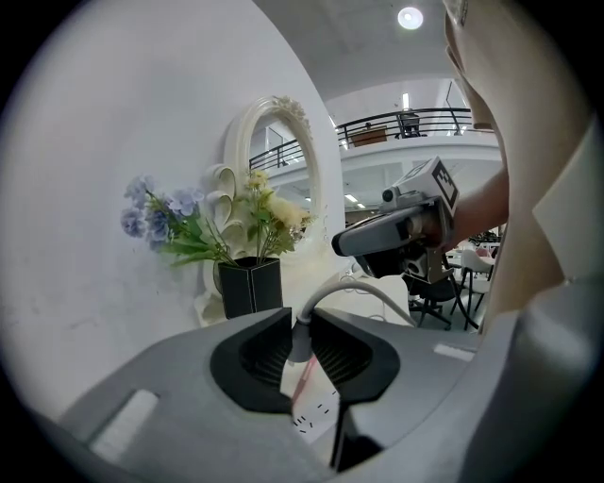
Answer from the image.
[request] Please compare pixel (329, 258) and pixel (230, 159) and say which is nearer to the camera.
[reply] Pixel (230, 159).
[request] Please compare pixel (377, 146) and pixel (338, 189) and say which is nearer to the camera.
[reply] Pixel (338, 189).
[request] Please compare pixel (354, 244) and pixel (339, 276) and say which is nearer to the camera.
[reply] Pixel (354, 244).
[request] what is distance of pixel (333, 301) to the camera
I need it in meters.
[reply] Roughly 0.500 m.
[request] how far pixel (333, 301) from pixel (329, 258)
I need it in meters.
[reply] Roughly 0.348 m.
